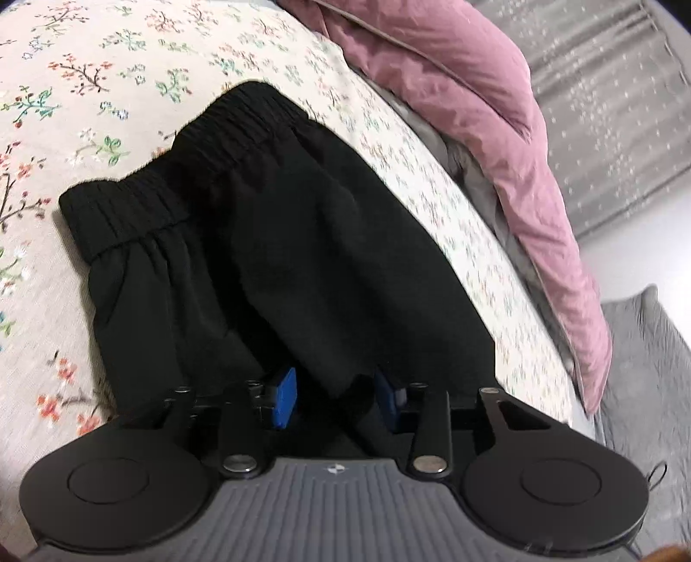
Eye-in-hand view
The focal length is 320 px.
The flowered sheet seen at (107, 64) sits 14.8 cm from the camera.
The spot at (67, 291) and the flowered sheet seen at (107, 64) sit about 18.9 cm from each other.
The segment joining the spot at (375, 124) and the spot at (451, 158) has a length of 28.6 cm.
From the lens, the spot at (468, 52) is about 50.3 cm away.
